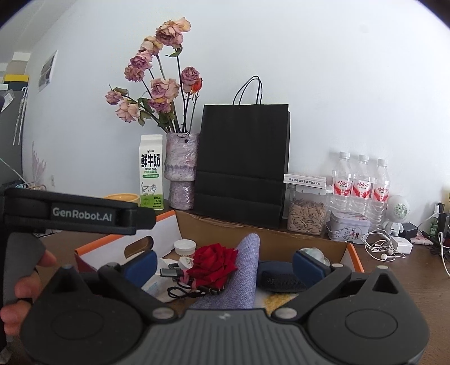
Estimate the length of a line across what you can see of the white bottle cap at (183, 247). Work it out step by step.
True span ≈ 3.8 cm
Edges: (174, 247), (195, 247)
Apparent span = 195 − 174 = 21 px
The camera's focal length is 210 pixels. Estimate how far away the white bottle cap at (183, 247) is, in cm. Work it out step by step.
Depth = focal length × true span ÷ apparent span = 210 × 3.8 ÷ 21 = 38.0 cm
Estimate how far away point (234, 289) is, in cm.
19.3
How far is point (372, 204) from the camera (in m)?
0.488
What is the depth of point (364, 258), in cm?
37.4
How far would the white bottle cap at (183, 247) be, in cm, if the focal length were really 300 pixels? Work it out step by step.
Depth = focal length × true span ÷ apparent span = 300 × 3.8 ÷ 21 = 54.3 cm
